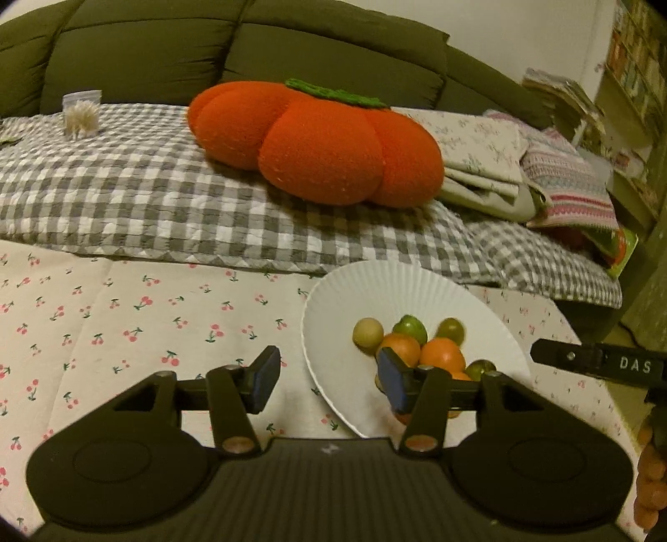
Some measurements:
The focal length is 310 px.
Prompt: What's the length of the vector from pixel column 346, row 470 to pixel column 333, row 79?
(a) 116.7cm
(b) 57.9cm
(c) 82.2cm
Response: c

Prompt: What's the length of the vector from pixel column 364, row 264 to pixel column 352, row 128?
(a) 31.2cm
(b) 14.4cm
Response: b

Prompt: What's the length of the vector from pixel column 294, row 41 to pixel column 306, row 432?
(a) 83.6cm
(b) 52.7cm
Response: a

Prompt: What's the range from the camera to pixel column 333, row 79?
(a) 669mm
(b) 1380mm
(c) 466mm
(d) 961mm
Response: a

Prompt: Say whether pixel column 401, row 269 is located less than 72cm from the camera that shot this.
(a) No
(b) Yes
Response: b

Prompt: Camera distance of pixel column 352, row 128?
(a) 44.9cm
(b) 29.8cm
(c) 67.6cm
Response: b

